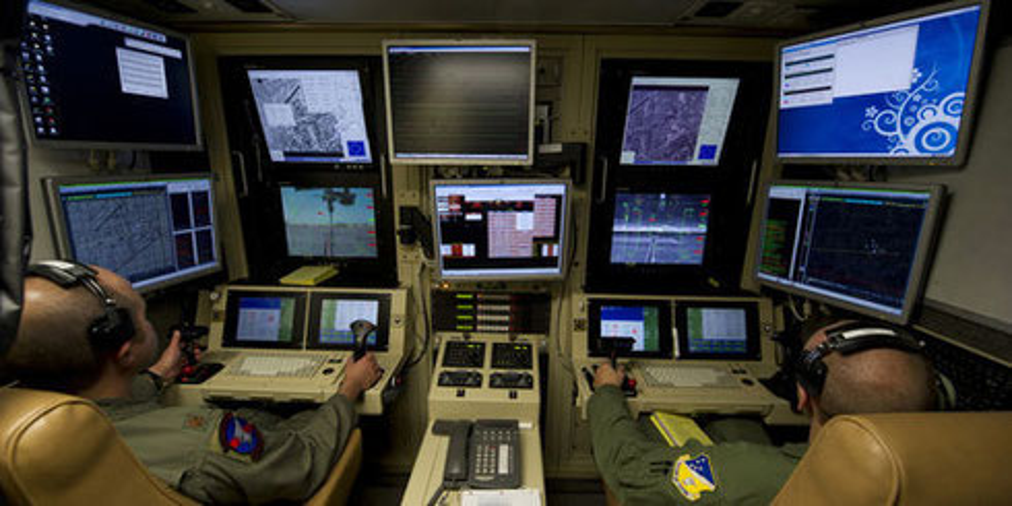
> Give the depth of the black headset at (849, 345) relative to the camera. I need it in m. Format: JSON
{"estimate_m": 0.76}
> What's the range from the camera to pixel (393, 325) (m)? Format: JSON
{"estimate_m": 1.41}
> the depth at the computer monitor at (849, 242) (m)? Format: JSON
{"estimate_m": 1.10}
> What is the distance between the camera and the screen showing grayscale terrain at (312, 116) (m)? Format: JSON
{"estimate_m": 1.37}
